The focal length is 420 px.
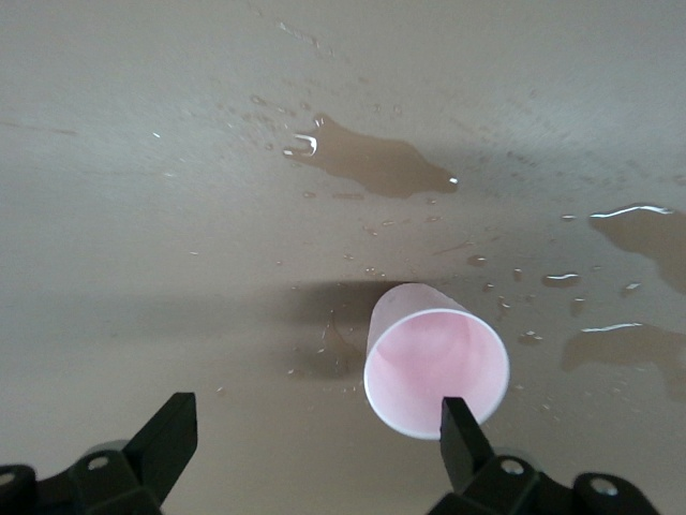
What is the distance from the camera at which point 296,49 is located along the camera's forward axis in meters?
0.257

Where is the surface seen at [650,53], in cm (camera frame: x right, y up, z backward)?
(19.5, 13.4, -26.5)

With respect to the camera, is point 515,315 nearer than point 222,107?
No

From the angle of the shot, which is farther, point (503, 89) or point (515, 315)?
point (515, 315)

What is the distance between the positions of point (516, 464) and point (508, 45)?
9.91 inches

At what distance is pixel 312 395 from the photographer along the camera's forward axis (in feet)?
1.035

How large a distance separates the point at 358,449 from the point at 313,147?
0.763ft

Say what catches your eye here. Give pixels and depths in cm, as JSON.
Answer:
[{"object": "cup", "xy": [433, 364], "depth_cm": 29.6}]

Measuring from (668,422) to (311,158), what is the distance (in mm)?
350

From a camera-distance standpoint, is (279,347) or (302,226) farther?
(279,347)

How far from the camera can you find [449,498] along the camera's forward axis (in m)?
0.087

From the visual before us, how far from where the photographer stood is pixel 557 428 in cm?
33.1

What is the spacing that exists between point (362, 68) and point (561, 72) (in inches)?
5.05

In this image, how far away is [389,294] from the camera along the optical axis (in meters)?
0.284

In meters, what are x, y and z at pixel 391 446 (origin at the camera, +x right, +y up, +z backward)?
(0.036, -0.147, -0.330)

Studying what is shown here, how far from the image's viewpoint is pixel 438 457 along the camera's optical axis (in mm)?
334

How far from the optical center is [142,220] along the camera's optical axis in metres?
0.279

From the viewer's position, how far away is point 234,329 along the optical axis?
11.82 inches
